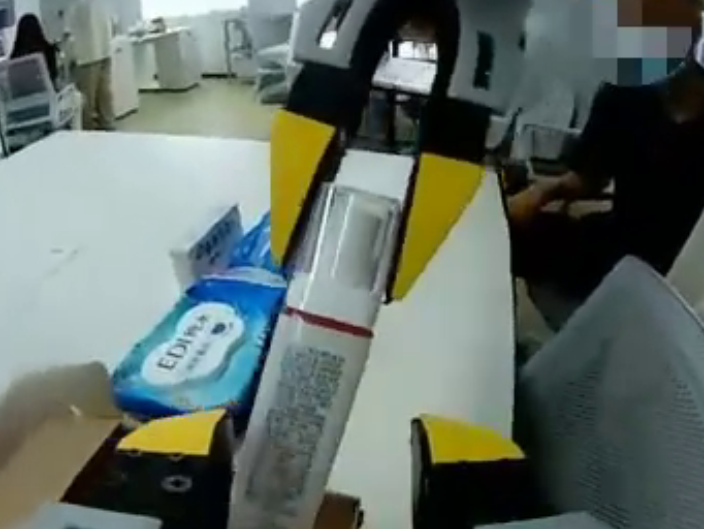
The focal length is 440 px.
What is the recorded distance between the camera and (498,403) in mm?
360

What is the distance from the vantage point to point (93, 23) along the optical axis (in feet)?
8.231

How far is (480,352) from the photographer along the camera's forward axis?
1.356ft

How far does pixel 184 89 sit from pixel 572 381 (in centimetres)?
464.3

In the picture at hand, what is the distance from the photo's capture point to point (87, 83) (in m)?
2.802

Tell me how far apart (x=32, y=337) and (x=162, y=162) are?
50.3 centimetres

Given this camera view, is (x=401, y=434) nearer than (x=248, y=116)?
Yes

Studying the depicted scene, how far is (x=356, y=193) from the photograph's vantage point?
0.129 metres

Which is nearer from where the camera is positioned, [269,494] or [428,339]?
[269,494]

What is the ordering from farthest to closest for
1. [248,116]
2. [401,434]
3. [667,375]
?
[248,116], [401,434], [667,375]

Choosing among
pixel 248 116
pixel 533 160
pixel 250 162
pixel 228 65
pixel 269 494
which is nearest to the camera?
pixel 269 494

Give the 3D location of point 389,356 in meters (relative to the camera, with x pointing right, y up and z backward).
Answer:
(0.036, -0.088, -0.411)

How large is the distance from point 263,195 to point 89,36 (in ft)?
10.048

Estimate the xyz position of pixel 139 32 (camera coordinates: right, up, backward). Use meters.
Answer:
(-2.215, 2.385, -3.673)

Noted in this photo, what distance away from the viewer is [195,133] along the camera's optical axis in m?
2.946

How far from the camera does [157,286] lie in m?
0.483

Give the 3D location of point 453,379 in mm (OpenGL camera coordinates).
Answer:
(93, -107, -386)

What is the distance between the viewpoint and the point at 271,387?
12.0 centimetres

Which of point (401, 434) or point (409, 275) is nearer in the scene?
point (409, 275)

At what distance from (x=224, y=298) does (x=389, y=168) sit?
18.25 inches

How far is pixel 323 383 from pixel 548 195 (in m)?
1.029

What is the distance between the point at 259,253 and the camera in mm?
452

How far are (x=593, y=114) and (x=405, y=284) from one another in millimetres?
1004
